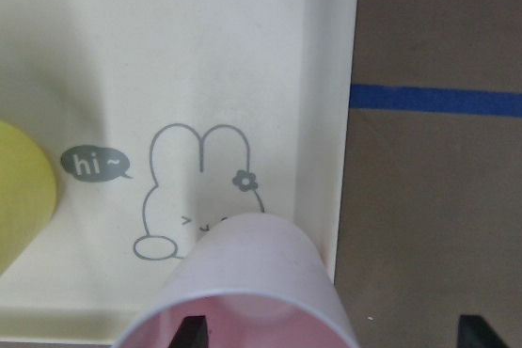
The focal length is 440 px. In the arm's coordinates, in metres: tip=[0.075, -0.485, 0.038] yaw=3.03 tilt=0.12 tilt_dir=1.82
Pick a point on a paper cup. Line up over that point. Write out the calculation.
Paper cup: pixel (254, 276)
Where the gripper would land: (337, 326)
Offset right in the image ≈ -0.027 m
Offset up in the image ≈ 0.034 m
Image right, in the arm's axes = (cos(yaw), sin(yaw)) = (cos(3.03), sin(3.03)) = (-0.994, 0.111)
Image up, in the arm's axes = (-sin(yaw), cos(yaw)) = (-0.111, -0.994)
Move = offset right × image right + offset up × image up = -0.027 × (-0.994, 0.111) + 0.034 × (-0.111, -0.994) = (0.023, -0.037) m
Goal = tip + move = (0.075, -0.485) + (0.023, -0.037) = (0.098, -0.522) m
Distance to move = √(0.023² + (-0.037)²) = 0.044 m
Lined up before moving (within 0.02 m)? 0.044 ≥ 0.02, so no
